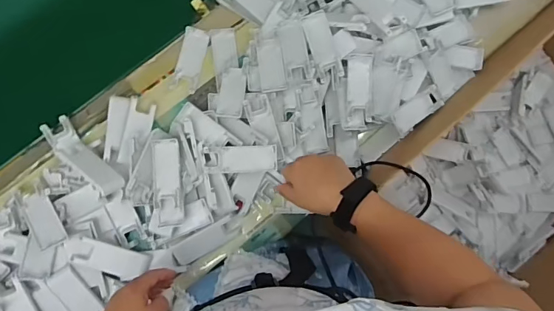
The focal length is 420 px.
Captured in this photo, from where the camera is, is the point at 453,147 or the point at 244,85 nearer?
the point at 244,85

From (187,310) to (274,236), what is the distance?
0.204 metres

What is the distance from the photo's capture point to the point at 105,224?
623 millimetres

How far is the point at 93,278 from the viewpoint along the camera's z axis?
60.4 centimetres

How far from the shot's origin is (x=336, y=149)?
675 millimetres

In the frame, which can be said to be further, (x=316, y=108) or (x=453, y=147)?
(x=453, y=147)

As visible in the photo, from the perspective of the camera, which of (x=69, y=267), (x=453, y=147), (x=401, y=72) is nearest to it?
(x=69, y=267)

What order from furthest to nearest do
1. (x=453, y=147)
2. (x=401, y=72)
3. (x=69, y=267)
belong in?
(x=453, y=147)
(x=401, y=72)
(x=69, y=267)

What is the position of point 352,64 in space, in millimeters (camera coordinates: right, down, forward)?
(118, -142, 650)

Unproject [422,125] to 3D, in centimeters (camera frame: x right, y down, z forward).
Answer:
(23.8, -4.8, 68.0)

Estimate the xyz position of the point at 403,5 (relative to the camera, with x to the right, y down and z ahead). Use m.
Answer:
(0.203, -0.240, 0.664)

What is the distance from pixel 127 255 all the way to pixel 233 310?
0.930 feet

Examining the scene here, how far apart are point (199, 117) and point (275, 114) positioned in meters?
0.116

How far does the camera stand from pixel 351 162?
26.37 inches

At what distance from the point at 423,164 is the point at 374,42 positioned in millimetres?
271

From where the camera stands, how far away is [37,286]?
23.01 inches

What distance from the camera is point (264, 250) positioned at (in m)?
0.592

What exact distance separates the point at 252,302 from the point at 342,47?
411 millimetres

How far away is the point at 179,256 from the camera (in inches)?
24.75

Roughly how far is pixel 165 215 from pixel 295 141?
225 mm

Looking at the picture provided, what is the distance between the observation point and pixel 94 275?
0.603m

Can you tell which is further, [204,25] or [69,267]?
[204,25]

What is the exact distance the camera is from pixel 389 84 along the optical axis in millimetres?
644
